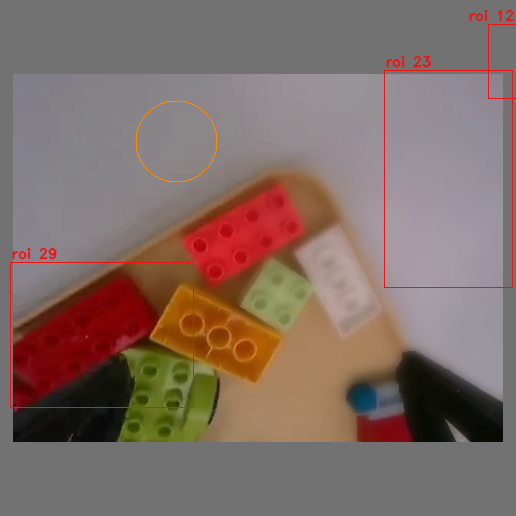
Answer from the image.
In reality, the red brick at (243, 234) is 3.1 centimeters wide.
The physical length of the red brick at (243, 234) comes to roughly 6.3 centimeters.
